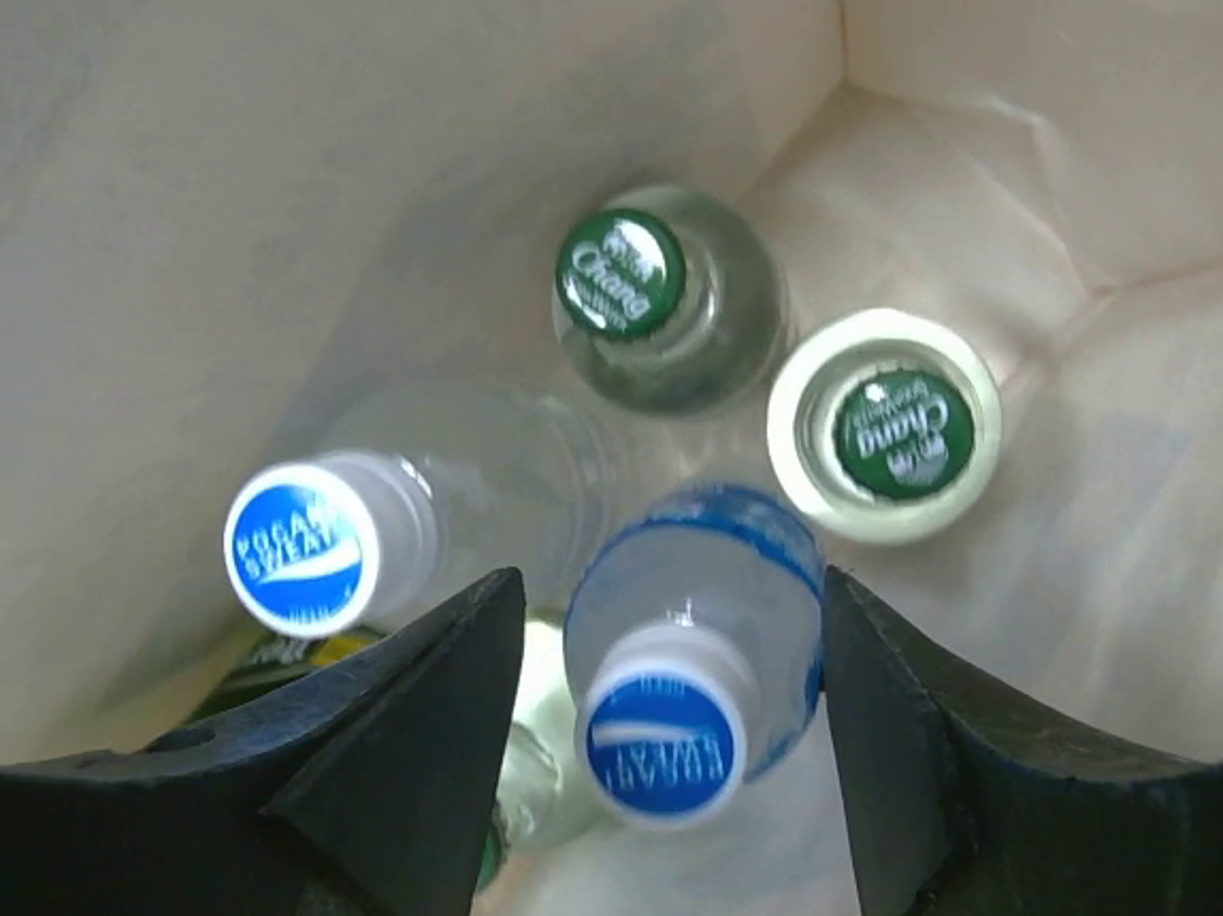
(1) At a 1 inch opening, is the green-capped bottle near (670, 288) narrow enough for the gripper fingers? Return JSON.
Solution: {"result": false}
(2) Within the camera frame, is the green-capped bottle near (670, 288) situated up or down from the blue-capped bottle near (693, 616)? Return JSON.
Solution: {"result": "up"}
